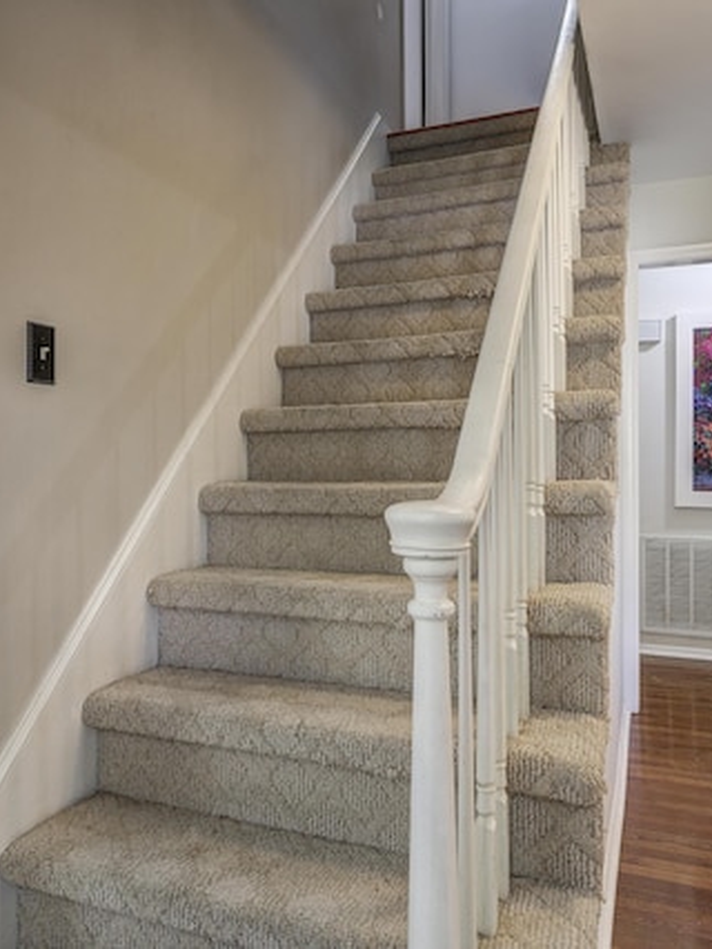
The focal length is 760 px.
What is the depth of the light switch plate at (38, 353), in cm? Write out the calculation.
Endpoints: (40, 323), (40, 384)
Physical span ≈ 12.1 cm
Apparent span = 384 - 323 = 61 px
Depth = focal length × physical span / apparent span = 760 × 12.1 / 61 = 150.8 cm
